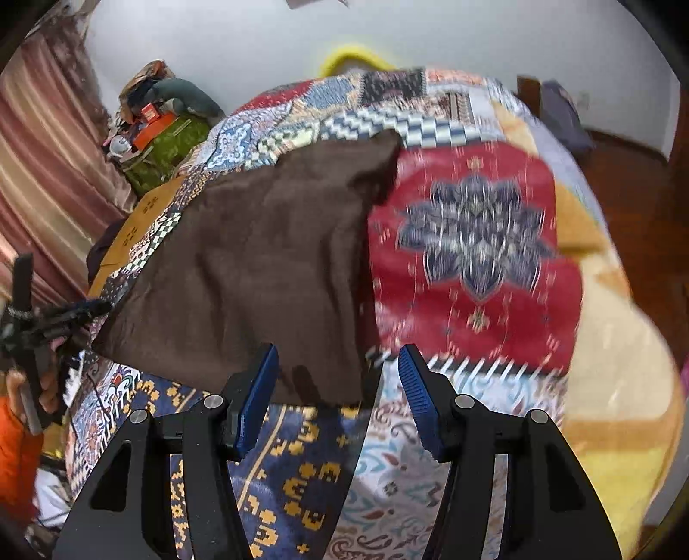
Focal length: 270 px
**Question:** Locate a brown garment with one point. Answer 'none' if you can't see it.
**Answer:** 259,259

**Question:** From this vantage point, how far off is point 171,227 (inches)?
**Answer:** 19.2 inches

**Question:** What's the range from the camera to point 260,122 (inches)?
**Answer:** 20.4 inches

